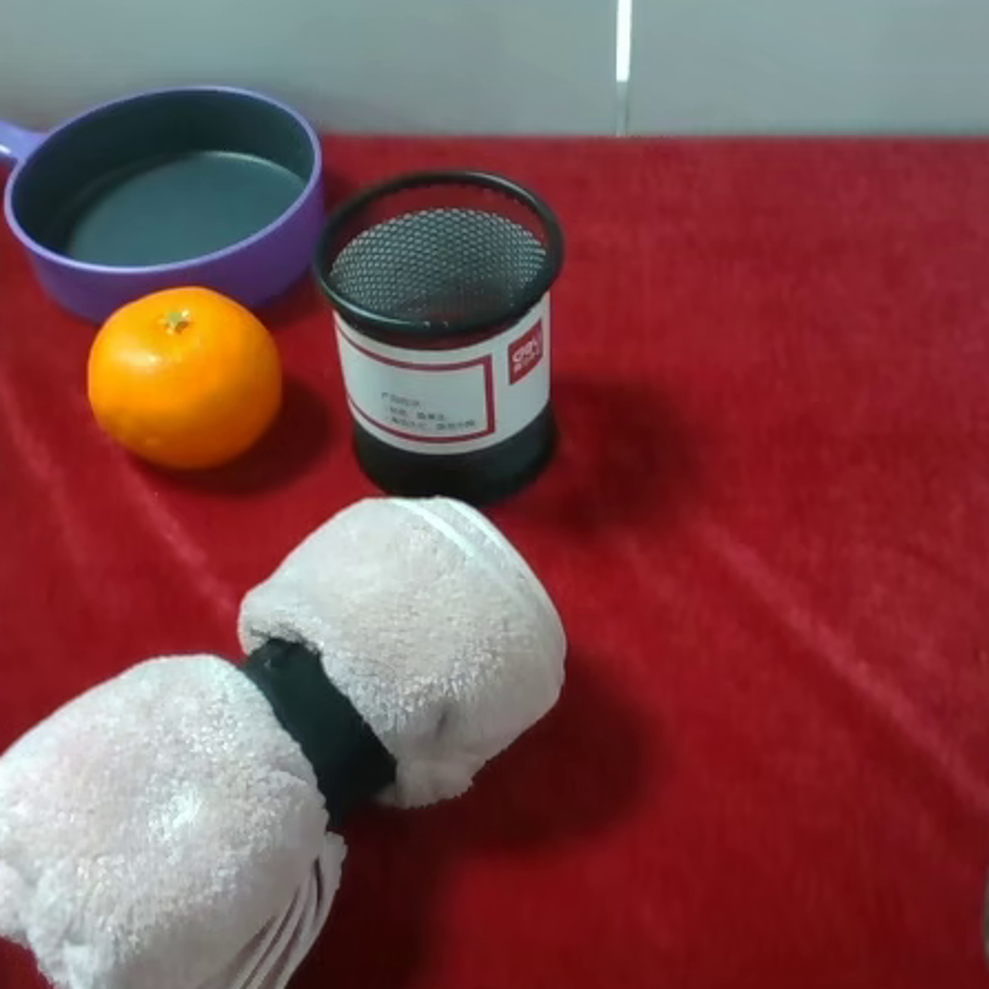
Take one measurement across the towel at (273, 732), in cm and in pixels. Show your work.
Real span ≈ 17.6 cm
Endpoints: (50, 976), (476, 513)
Span in the image = √((476 - 50)² + (976 - 513)²) = 629 px
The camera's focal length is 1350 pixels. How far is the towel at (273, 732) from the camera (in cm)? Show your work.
Depth = focal length · real span / span in the image = 1350 · 17.6 / 629 = 37.8 cm
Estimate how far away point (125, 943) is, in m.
0.341
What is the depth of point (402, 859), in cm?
42.1
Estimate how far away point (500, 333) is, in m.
0.457
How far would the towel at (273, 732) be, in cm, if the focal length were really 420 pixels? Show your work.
Depth = focal length · real span / span in the image = 420 · 17.6 / 629 = 11.8 cm
